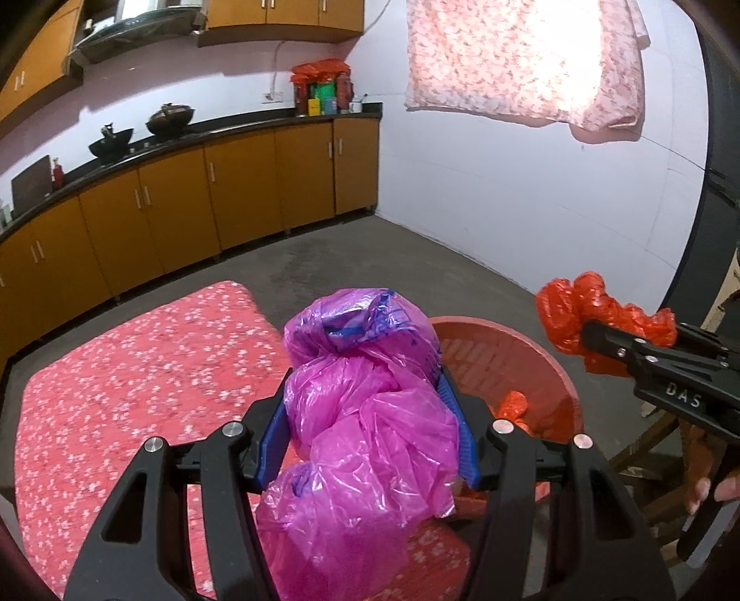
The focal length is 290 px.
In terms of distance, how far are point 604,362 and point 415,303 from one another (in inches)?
43.94

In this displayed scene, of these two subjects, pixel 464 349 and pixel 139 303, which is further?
pixel 139 303

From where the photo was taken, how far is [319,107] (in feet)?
5.457

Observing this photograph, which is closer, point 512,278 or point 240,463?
point 240,463

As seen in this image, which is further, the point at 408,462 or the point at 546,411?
the point at 546,411

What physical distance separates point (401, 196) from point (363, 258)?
59.3 centimetres

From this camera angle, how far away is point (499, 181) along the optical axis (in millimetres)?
1220

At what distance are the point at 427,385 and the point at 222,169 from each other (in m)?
1.597

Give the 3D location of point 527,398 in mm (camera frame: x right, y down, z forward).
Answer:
(232, 145, 357)

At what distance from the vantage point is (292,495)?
0.213 feet

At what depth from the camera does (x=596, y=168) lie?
0.795m

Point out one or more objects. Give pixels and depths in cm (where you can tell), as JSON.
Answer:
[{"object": "basin", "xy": [532, 356], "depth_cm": 34.8}, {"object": "flowered cloth", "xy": [523, 60]}, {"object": "red flowered table", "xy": [139, 370], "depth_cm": 29.1}, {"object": "knotted magenta plastic bag", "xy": [366, 407], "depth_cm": 8.5}, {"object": "orange bag", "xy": [578, 319], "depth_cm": 14.5}]

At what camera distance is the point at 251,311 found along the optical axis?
0.402m

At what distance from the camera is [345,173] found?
175.3 cm

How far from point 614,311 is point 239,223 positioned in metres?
1.699

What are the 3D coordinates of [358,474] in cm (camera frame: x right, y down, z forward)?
(-0.3, 4.8, 6.9)

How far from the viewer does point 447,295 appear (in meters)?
1.295

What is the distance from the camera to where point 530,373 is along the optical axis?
1.159ft
